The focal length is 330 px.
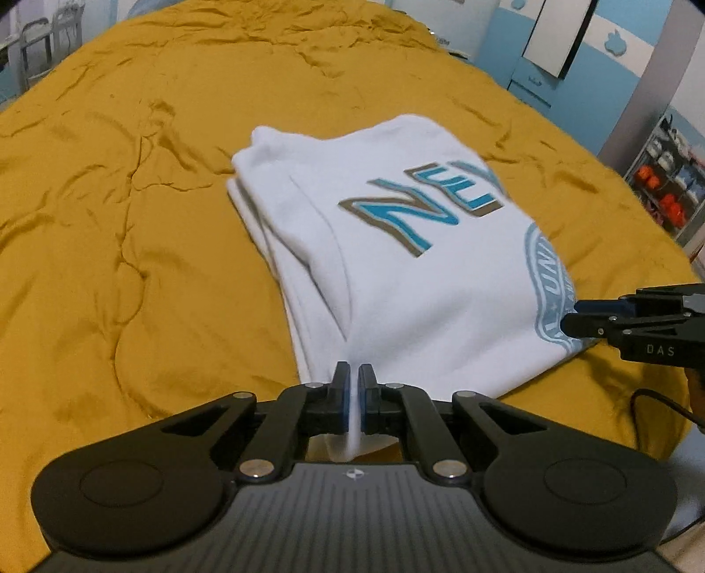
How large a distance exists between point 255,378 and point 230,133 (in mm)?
288

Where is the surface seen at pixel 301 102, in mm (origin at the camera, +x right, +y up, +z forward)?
(-74, 272, 399)

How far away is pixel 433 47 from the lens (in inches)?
43.48

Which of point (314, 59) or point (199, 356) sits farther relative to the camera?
point (314, 59)

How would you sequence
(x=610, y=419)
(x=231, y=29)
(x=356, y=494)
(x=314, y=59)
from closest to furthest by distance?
(x=356, y=494) < (x=610, y=419) < (x=314, y=59) < (x=231, y=29)

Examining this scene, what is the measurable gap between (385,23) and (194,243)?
1406mm

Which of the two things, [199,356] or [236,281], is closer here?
[199,356]

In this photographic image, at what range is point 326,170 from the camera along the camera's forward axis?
254 millimetres

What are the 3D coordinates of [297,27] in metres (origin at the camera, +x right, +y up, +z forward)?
(-0.199, 0.946, 0.857)

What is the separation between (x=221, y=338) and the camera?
15.8 cm

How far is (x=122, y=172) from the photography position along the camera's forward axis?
0.25m

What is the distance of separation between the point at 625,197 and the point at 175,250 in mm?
749

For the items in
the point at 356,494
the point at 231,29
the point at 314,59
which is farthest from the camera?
the point at 231,29

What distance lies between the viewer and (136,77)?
16.83 inches

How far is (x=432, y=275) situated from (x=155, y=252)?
179mm

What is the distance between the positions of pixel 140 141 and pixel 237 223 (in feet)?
0.69

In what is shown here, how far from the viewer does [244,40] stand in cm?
69.7

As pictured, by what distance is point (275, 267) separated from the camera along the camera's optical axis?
0.624ft

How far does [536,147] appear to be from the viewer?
48.4cm

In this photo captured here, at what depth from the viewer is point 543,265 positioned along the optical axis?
0.22 m

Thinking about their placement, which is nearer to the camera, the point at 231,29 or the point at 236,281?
the point at 236,281

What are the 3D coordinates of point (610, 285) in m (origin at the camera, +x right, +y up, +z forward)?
(0.267, 0.010, 0.265)

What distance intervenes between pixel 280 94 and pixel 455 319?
42.1cm
